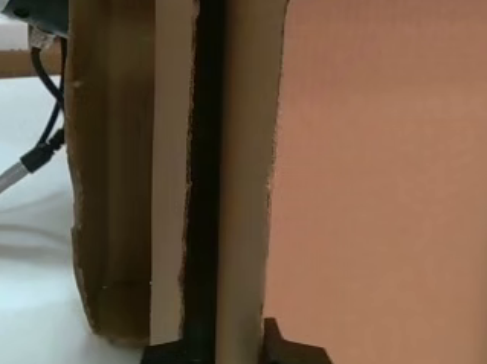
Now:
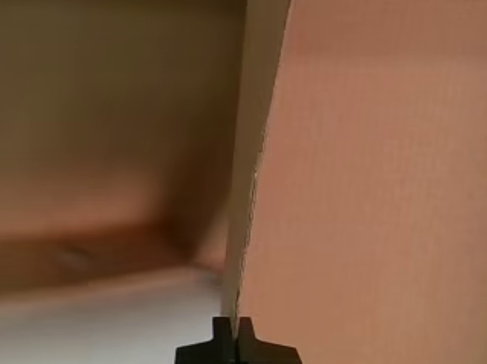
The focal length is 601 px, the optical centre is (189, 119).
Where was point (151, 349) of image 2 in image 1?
out of view
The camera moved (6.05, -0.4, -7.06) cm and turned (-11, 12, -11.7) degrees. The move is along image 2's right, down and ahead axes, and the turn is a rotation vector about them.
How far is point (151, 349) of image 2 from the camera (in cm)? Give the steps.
Match in image 1: out of view, so can't triangulate
Depth by eye ≈ 39.1 cm
